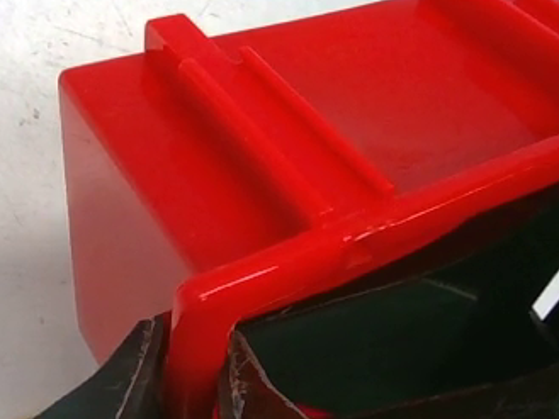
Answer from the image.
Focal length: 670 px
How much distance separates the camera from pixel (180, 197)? Approx. 13.1 cm.
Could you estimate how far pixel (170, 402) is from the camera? Approx. 12.4 cm.
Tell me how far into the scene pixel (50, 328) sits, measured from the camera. Approx. 27.8 cm.
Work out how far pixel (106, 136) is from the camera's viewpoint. Approx. 14.1 cm.
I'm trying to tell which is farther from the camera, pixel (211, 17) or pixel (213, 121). Pixel (211, 17).
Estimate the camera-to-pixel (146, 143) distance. Approx. 14.1 cm.
